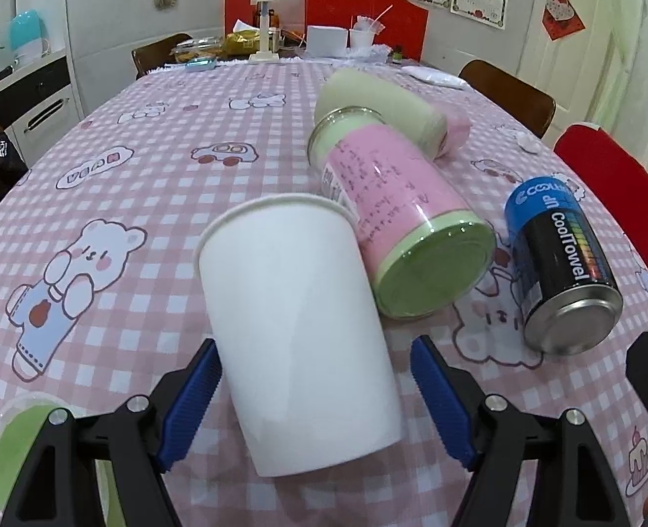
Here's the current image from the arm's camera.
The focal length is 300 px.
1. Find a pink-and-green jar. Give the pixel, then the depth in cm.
column 400, row 218, 12.0 centimeters
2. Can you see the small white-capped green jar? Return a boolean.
False
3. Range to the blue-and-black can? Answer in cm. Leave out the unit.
12.4
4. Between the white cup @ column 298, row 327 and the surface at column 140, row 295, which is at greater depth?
surface at column 140, row 295
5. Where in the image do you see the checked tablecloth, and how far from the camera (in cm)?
column 154, row 208, 20.2 centimeters
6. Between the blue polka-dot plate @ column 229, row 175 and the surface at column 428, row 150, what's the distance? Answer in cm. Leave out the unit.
Not in view
